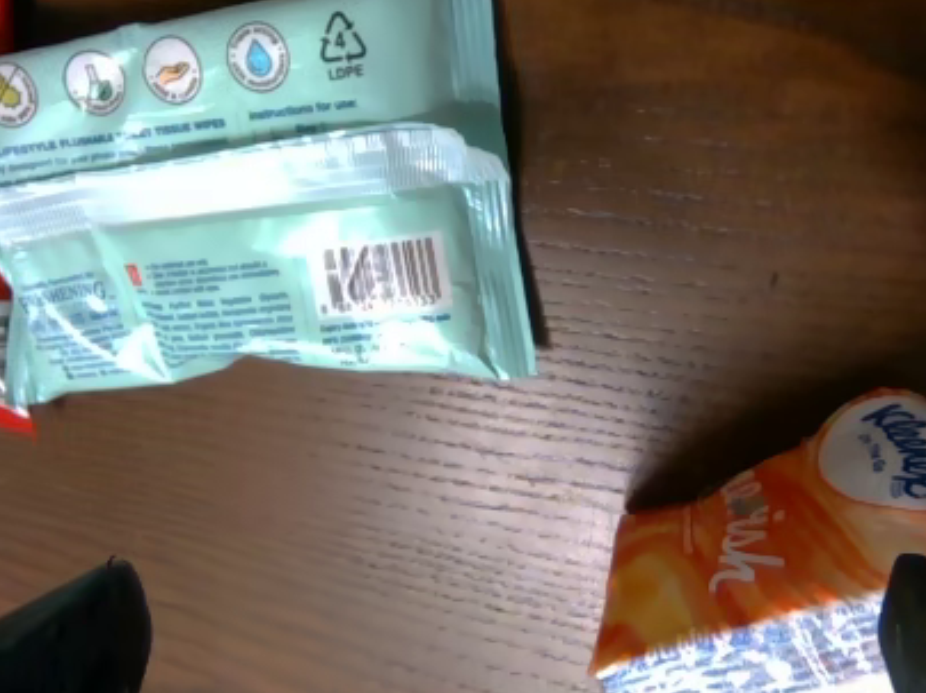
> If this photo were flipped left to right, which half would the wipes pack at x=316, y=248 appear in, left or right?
Right
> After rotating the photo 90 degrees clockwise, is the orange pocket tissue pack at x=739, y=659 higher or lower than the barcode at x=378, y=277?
Lower
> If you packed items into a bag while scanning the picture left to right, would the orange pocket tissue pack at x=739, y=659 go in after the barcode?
Yes
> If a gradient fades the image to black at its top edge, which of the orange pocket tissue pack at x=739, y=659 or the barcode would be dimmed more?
The barcode
